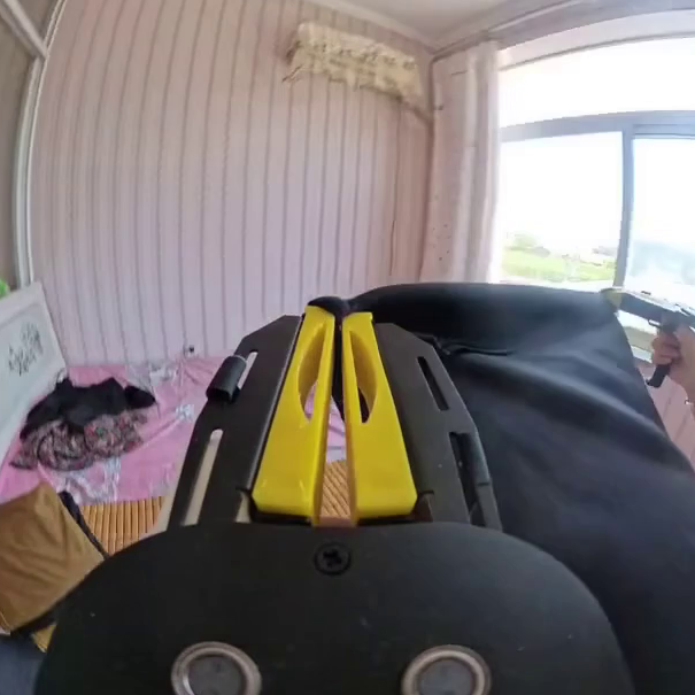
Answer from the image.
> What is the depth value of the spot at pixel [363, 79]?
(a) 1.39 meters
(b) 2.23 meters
(b) 2.23 meters
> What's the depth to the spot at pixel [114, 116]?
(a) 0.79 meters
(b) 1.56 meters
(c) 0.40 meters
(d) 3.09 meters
(b) 1.56 meters
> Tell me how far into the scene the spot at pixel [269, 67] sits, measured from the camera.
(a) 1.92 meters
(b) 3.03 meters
(a) 1.92 meters
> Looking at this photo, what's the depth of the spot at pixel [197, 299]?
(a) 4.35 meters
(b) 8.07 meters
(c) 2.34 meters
(c) 2.34 meters
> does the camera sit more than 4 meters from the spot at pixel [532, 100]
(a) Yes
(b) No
(b) No
